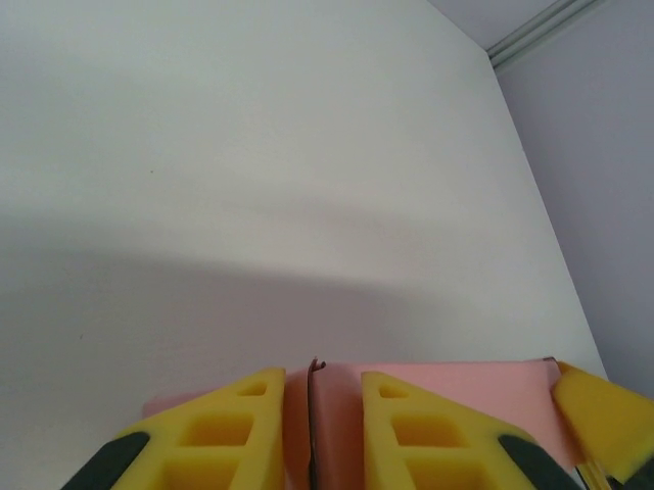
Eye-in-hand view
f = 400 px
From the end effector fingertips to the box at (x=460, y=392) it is 54mm.
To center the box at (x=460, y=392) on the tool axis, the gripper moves 41mm to the right and 25mm down.
